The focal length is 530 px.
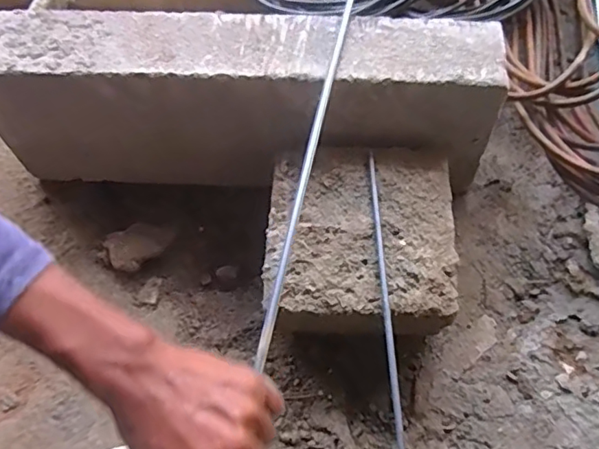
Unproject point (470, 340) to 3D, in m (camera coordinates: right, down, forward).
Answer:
(0.202, 0.137, 0.623)

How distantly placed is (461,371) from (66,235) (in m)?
0.523

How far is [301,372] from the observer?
631 millimetres

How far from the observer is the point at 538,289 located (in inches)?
25.41

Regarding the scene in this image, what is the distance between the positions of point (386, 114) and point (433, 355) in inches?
11.24

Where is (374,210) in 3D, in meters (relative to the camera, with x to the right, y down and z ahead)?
(0.082, -0.015, 0.574)

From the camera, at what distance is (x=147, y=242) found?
67.1 centimetres

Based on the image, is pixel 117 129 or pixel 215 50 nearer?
pixel 215 50

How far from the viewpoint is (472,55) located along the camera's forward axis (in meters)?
0.562

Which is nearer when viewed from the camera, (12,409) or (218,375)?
(218,375)

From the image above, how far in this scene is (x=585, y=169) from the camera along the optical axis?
0.587 m

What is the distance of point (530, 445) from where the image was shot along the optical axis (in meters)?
0.556

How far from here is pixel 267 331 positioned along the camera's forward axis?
0.424m

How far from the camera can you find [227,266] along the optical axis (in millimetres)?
672

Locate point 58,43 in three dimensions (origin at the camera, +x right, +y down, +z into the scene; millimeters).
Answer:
(-267, -200, 599)

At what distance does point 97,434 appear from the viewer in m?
0.569

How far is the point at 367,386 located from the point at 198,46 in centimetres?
43.1

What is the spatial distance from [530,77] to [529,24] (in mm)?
116

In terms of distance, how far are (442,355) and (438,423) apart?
0.250 ft

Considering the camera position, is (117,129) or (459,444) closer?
(459,444)

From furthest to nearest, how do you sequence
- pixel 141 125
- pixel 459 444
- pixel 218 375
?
pixel 141 125
pixel 459 444
pixel 218 375

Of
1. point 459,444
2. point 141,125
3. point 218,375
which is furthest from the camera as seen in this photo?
point 141,125

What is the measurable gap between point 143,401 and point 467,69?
44.1cm
